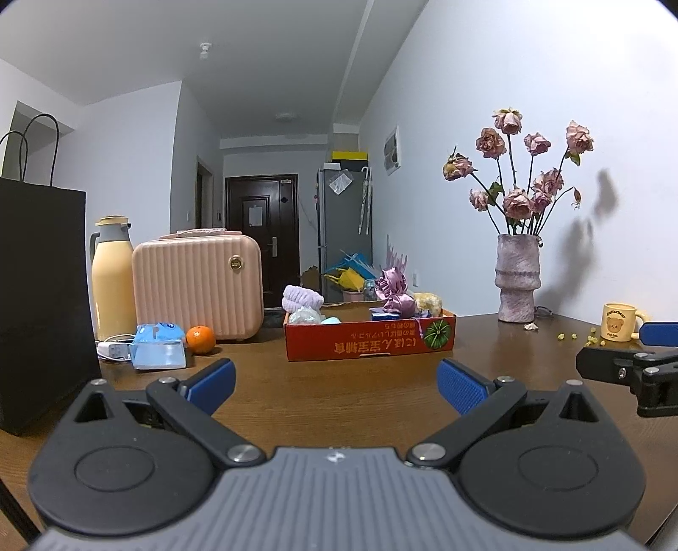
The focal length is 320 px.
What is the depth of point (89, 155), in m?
2.342
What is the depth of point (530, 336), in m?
0.642
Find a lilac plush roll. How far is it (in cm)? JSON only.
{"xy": [302, 298], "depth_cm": 64.5}
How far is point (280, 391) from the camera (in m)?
0.441
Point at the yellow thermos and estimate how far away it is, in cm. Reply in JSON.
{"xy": [112, 280], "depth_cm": 61.9}
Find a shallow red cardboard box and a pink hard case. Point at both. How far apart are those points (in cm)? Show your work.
Shallow red cardboard box: pixel (369, 341), depth ≈ 57.4 cm
Pink hard case: pixel (197, 286), depth ≈ 64.6 cm
Offset in the image plane ≈ 37.6 cm
Depth offset = 64.6 − 57.4 = 7.2 cm
Distance = √(offset in the image plane² + depth offset²) = √(37.6² + 7.2²) = 38.3 cm
